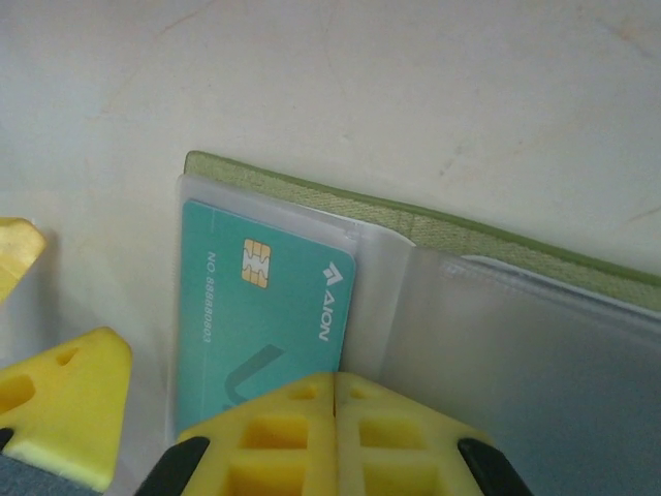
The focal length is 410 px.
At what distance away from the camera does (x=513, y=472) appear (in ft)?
0.18

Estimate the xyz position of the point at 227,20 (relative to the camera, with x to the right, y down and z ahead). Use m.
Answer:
(-0.026, -0.059, 0.105)

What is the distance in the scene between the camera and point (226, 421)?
69 millimetres

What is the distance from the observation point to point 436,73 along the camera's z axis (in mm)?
79

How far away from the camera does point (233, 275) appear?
0.360 ft

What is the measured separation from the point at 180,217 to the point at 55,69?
8.8 centimetres

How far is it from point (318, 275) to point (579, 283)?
5.2 cm

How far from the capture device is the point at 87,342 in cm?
11.2

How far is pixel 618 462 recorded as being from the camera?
7.1 centimetres

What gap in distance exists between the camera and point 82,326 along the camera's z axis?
0.18 meters

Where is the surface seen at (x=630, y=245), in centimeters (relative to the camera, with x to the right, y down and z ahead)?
(5.1, 0.0, 6.7)

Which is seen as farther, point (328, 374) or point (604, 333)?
point (328, 374)

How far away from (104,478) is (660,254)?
0.13 metres

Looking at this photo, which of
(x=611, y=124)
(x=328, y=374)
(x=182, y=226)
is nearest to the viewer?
(x=611, y=124)

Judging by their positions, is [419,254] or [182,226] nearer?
[419,254]

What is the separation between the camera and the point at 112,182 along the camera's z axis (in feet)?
0.48

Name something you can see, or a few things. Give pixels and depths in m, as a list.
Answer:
- open card holder [310, 192]: 0.098 m
- teal credit card [266, 300]: 0.105 m

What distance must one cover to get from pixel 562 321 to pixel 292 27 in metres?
0.09
